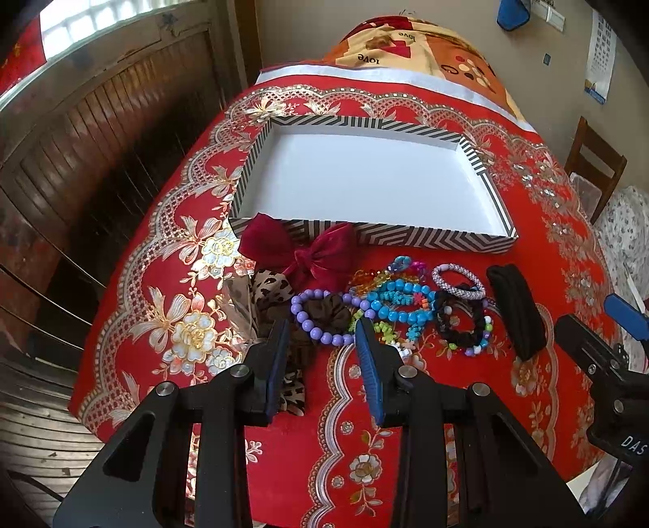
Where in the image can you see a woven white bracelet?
(458,284)

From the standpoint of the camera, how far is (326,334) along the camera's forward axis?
19.2 cm

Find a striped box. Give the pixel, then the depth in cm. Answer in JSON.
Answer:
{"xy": [406, 238], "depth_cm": 24.4}

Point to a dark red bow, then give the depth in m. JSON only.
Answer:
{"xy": [300, 252], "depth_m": 0.229}

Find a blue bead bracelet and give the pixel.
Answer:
[400, 315]

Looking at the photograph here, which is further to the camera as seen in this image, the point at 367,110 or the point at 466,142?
the point at 367,110

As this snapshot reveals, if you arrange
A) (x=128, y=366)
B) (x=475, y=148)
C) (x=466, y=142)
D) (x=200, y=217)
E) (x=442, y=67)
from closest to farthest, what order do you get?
(x=128, y=366) < (x=200, y=217) < (x=466, y=142) < (x=475, y=148) < (x=442, y=67)

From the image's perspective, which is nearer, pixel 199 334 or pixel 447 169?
pixel 199 334

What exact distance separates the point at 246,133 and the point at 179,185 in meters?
0.154

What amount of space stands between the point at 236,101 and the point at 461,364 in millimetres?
601

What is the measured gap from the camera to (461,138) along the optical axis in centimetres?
33.9

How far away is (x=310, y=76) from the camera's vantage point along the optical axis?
0.427 metres

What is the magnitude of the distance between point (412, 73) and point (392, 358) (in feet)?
1.920

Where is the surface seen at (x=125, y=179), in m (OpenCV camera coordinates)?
(-0.373, -0.165, 0.346)

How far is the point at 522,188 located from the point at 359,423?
1.502 ft

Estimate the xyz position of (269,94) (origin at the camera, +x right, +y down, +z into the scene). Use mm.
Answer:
(-109, -356, 426)

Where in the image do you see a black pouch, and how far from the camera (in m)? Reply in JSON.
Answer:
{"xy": [515, 309], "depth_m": 0.198}

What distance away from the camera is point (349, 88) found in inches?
16.47

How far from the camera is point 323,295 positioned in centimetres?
22.2

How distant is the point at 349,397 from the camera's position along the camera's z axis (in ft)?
0.621

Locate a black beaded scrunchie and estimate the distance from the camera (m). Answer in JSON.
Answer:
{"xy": [463, 325], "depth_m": 0.217}

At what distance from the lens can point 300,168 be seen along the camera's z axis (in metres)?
0.326

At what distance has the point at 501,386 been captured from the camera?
18.2 cm
